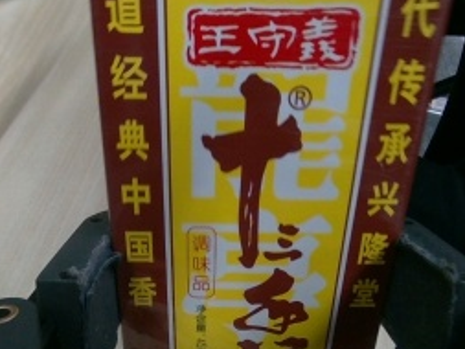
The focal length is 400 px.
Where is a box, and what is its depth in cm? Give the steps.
Location: (263, 85)
Edge pixels: (107, 175), (410, 175)
Size in pixels = 410 - 107 = 303 px
Actual size ~ 5.6 cm
Depth = focal length * actual size / size in pixels = 400 * 5.6 / 303 = 7.4 cm
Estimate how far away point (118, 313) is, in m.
0.086
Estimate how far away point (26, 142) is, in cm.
18.9
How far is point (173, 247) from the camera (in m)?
0.080
